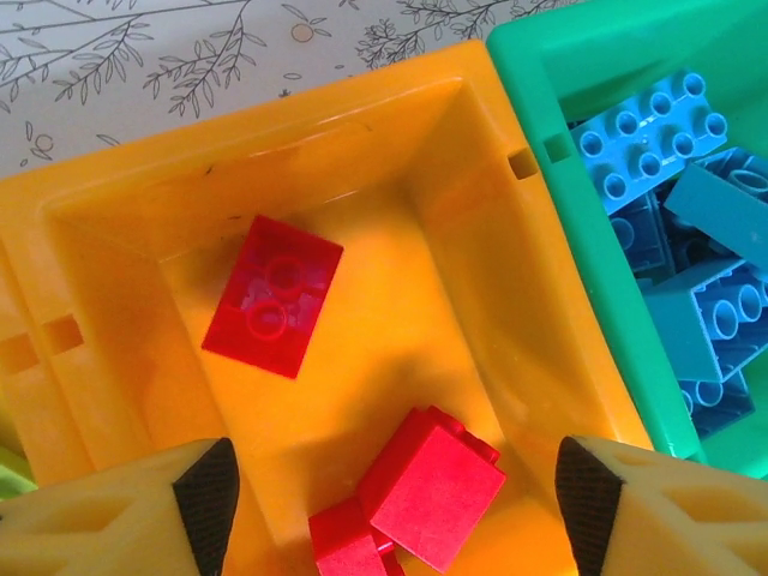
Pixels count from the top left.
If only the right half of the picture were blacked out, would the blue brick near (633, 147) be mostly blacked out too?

yes

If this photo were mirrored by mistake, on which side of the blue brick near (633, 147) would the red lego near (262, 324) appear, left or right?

right

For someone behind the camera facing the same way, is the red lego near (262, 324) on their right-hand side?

no

